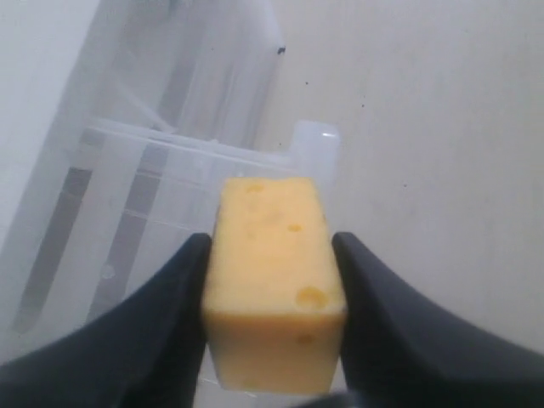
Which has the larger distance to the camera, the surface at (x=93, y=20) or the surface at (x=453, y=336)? The surface at (x=93, y=20)
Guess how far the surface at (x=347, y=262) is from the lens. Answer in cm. 10.7 centimeters
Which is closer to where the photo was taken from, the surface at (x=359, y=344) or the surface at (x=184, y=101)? The surface at (x=359, y=344)
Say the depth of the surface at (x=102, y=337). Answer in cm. 7.2 centimeters
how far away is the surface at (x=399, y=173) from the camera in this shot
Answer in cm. 37.5 centimeters
